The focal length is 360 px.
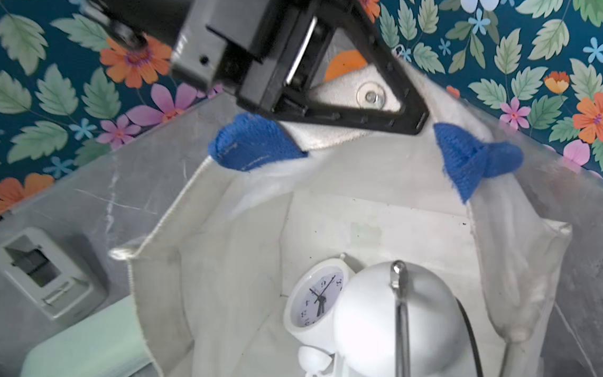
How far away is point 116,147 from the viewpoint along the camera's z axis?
0.741 m

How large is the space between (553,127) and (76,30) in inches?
28.77

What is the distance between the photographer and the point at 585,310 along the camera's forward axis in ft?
1.198

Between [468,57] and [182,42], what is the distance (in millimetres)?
572

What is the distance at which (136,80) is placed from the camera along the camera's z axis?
27.56 inches

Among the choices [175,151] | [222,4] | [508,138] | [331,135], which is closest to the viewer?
[222,4]

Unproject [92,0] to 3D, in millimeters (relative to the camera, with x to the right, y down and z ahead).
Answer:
(-80, -70, 175)

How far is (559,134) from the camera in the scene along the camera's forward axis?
1.643ft

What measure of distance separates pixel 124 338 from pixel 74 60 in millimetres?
412

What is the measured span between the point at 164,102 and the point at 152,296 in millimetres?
587

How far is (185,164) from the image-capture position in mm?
629

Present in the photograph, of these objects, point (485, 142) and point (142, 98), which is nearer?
point (485, 142)

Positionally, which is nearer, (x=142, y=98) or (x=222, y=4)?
(x=222, y=4)

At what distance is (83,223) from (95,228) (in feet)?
0.069

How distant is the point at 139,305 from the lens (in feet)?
0.691

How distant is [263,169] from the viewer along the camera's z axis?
0.713 feet

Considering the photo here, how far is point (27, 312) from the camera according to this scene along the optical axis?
51.1 cm

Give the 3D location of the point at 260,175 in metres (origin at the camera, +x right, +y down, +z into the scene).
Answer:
(-0.021, -0.006, 0.222)

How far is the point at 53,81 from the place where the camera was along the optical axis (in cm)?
63.7

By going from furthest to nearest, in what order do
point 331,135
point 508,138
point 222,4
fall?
point 508,138 → point 331,135 → point 222,4

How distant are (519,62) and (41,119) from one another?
0.735m

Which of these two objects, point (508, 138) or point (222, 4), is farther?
point (508, 138)

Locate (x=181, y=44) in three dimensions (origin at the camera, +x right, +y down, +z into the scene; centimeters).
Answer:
(-4.1, -4.8, 14.7)
